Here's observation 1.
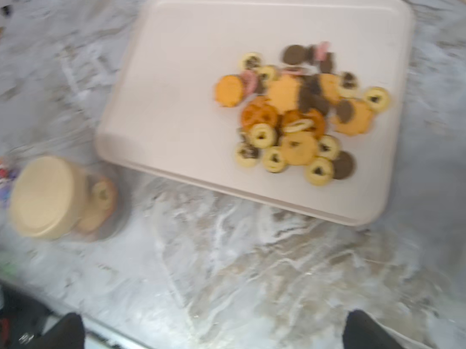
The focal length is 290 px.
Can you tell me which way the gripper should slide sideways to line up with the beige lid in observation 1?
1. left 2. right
1

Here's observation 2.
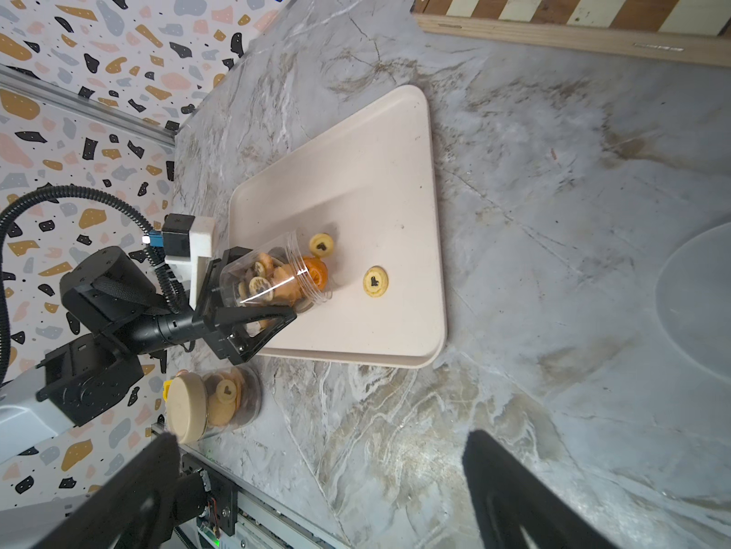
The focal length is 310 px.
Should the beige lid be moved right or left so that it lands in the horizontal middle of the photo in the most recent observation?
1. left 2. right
2

